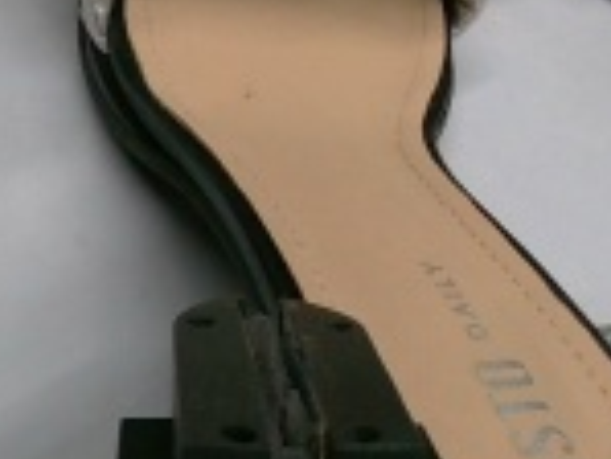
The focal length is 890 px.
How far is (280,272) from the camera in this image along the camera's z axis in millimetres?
123

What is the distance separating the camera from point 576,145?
0.766ft

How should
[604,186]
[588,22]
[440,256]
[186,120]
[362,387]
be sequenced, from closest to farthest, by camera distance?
[362,387], [440,256], [186,120], [604,186], [588,22]

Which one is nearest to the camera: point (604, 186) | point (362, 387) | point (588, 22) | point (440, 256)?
point (362, 387)

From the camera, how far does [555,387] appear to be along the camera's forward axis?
10.6 cm

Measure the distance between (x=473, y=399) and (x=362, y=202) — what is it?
0.169 feet

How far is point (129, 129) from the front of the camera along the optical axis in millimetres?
170

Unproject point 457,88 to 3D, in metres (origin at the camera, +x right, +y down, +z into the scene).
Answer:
(0.036, -0.034, 0.230)

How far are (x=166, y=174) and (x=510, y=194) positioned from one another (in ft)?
0.288

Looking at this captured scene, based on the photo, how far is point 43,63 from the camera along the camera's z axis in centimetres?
18.3

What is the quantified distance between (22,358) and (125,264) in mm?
28

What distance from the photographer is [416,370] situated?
107mm

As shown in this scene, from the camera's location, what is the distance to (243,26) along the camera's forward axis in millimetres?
186

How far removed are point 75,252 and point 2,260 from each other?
0.045ft

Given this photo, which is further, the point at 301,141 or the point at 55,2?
the point at 55,2

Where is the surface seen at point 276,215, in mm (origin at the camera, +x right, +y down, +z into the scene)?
(-5, -2, 136)

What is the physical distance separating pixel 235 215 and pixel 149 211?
41 mm

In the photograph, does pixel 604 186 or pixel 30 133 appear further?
pixel 604 186

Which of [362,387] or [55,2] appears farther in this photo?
[55,2]

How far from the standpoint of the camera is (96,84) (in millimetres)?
179

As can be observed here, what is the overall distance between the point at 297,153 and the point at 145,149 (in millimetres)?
29

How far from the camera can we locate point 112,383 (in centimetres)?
14.7

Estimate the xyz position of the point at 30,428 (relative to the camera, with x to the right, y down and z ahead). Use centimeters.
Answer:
(-4.4, 3.2, 13.6)
